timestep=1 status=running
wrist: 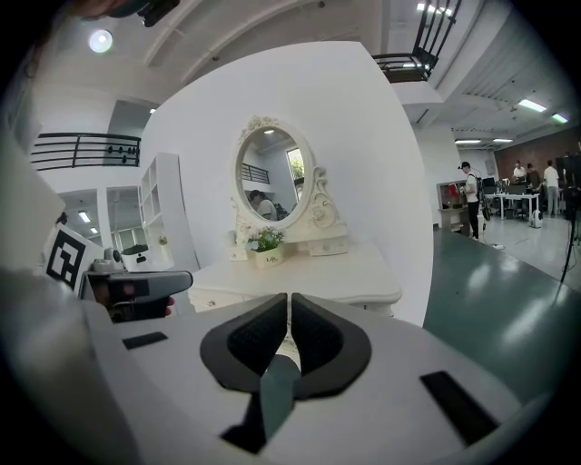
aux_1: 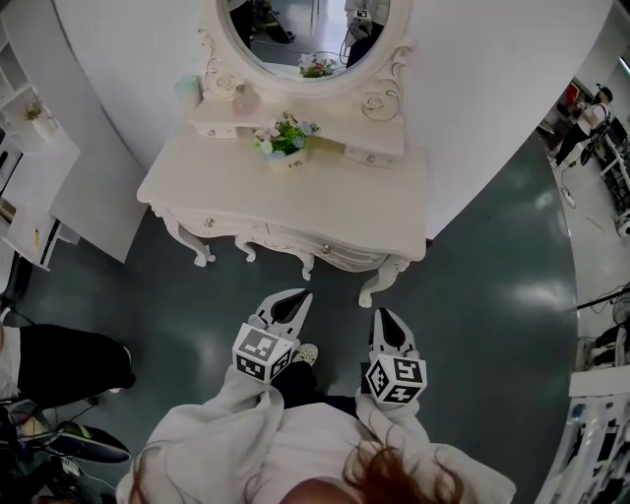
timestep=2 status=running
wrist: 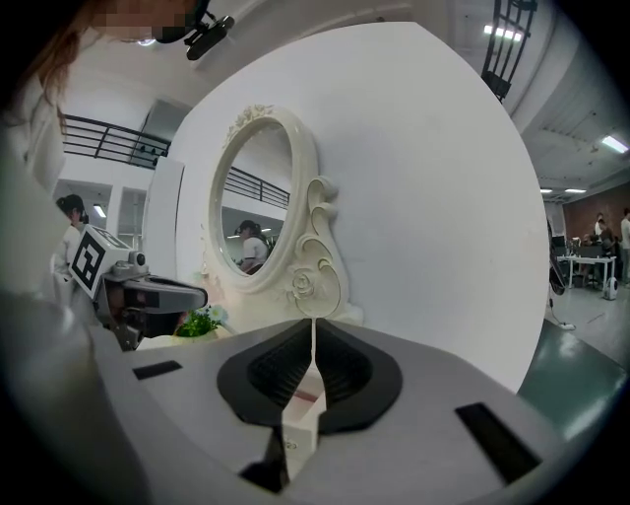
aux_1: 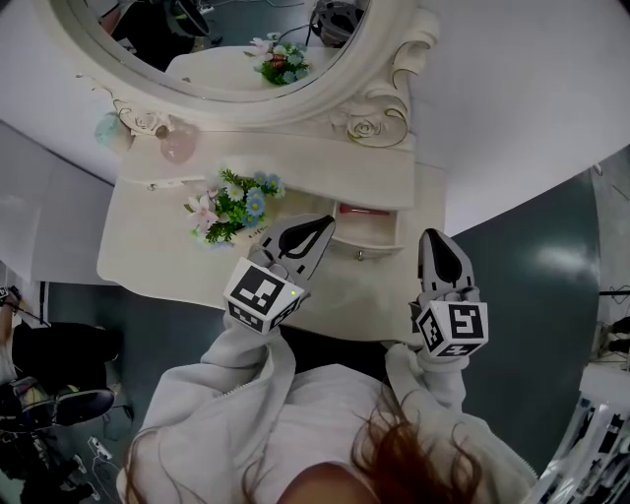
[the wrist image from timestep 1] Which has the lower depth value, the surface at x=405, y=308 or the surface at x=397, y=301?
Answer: surface at x=397, y=301
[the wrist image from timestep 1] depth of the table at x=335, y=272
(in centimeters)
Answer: 42.5
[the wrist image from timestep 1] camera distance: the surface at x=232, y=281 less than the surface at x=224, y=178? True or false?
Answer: true
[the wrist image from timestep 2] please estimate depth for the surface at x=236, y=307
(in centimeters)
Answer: 44.7
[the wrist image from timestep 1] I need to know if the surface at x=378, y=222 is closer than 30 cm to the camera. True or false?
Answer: false
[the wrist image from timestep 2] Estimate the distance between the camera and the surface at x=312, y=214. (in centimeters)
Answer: 31.1
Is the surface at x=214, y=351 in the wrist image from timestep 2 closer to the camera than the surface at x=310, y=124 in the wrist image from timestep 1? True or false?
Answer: true
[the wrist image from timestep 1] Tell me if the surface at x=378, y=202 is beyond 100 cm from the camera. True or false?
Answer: false
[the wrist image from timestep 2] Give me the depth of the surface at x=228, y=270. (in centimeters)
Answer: 48.5
